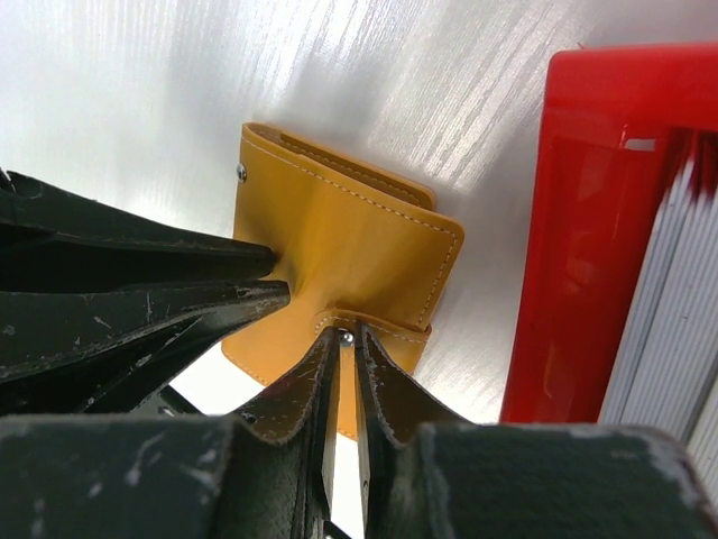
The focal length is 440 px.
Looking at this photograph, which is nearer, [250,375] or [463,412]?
[463,412]

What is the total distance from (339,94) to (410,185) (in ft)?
0.119

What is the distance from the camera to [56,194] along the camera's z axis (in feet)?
0.358

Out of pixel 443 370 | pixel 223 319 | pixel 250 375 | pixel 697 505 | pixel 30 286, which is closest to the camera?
pixel 697 505

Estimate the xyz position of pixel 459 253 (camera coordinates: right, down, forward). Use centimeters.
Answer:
(3.2, -0.6, 14.0)

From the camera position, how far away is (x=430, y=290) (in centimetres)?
13.9

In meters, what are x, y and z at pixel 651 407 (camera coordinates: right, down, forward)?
(0.051, 0.023, 0.076)

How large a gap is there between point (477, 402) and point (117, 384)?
0.394ft

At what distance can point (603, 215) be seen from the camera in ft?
0.262

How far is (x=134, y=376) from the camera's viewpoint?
0.132m

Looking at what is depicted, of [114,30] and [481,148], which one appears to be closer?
[481,148]

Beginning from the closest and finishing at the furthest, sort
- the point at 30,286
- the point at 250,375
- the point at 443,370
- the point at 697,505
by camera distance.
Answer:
the point at 697,505
the point at 30,286
the point at 443,370
the point at 250,375

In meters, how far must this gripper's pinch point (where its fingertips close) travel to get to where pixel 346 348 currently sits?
0.011

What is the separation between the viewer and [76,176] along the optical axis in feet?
0.702

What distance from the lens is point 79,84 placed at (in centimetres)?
18.6

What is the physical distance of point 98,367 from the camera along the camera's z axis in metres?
0.121

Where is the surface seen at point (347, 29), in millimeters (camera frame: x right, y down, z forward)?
(-3, -71, 127)

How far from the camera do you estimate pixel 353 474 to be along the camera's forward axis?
8.39 inches

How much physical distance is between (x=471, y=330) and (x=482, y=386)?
0.023m

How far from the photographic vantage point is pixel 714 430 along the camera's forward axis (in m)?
0.072

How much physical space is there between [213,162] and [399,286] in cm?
8.9

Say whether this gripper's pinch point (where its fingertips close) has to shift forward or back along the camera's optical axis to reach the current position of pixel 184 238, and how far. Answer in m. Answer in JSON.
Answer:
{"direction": "back", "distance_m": 0.019}

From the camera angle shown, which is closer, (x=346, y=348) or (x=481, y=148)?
(x=481, y=148)

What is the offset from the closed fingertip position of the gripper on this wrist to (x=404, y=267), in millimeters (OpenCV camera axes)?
(18, -22, -11)

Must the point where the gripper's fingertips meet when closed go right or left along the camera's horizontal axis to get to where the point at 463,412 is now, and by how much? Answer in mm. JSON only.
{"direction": "right", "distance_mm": 44}

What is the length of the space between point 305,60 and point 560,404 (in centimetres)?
12.1

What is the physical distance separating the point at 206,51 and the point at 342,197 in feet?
0.241
